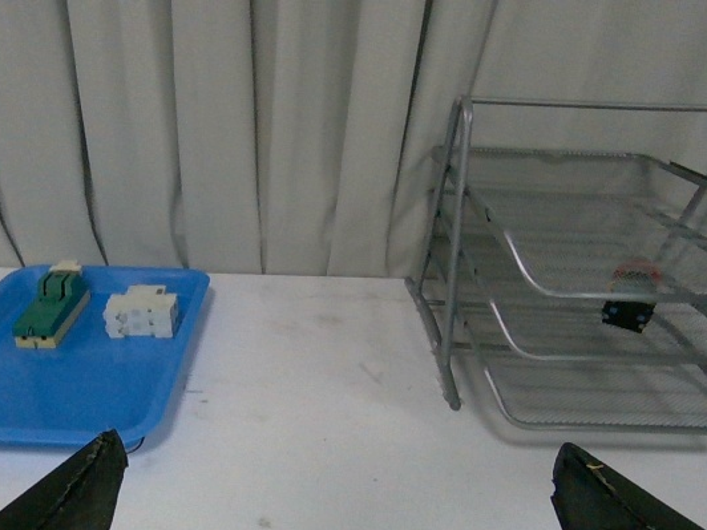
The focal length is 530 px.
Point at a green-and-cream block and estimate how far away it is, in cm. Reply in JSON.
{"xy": [48, 306], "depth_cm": 62.0}
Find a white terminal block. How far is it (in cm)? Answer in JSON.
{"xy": [141, 314], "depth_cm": 60.4}
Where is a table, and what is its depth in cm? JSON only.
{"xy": [311, 439], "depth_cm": 48.0}
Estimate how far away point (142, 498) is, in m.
0.419
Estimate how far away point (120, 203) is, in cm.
69.8
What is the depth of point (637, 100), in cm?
61.5
